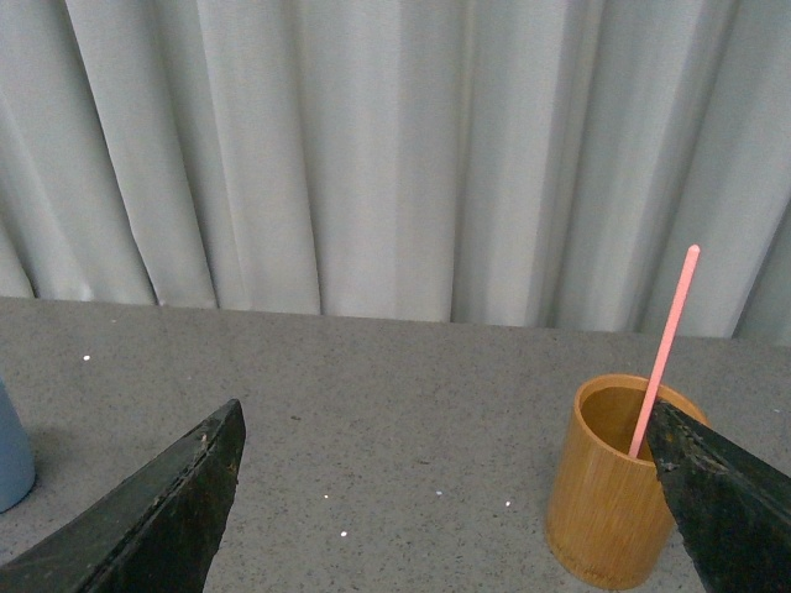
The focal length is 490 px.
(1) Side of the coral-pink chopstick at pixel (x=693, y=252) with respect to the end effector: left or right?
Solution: Right.
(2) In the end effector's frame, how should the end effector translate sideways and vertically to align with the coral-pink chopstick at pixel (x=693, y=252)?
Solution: 0.187m right, 0.063m down.
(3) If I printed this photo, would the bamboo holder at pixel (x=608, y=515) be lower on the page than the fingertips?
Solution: Yes.
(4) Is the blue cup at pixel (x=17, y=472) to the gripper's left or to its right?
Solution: Left.
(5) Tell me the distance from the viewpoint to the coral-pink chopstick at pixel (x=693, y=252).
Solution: Around 0.321m.
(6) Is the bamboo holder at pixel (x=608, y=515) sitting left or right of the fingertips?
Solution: Right.
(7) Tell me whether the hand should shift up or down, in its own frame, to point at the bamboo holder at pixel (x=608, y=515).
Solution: Down.
